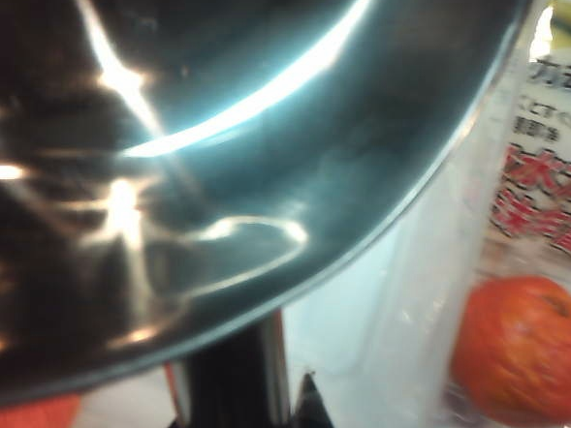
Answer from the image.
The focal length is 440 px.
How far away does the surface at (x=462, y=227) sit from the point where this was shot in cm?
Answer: 24.1
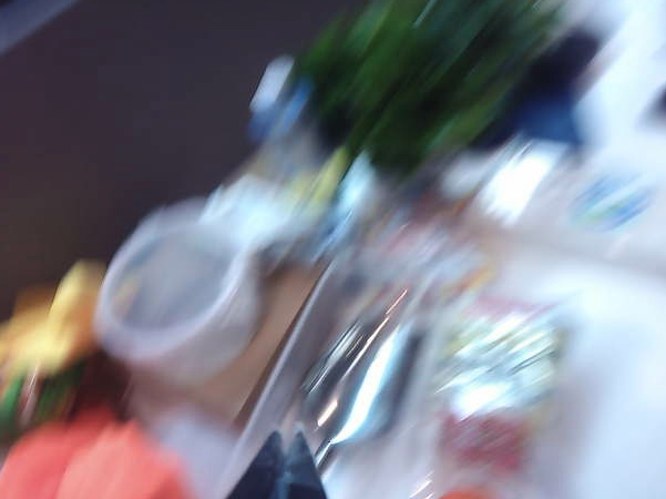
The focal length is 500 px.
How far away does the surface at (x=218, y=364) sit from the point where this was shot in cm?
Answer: 52.2
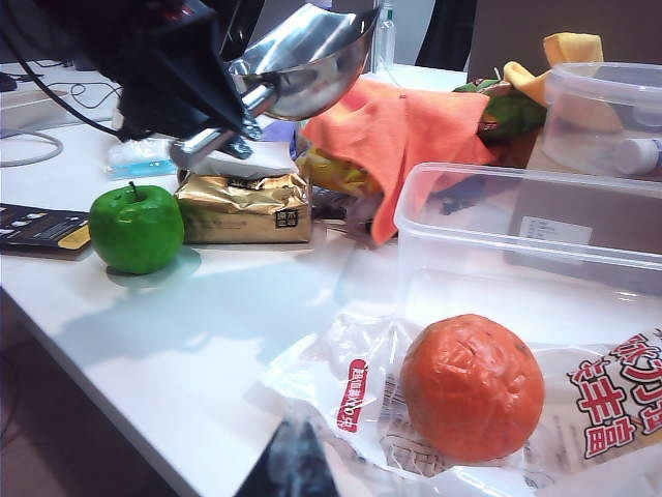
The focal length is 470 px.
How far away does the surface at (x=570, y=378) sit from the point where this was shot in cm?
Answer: 26.9
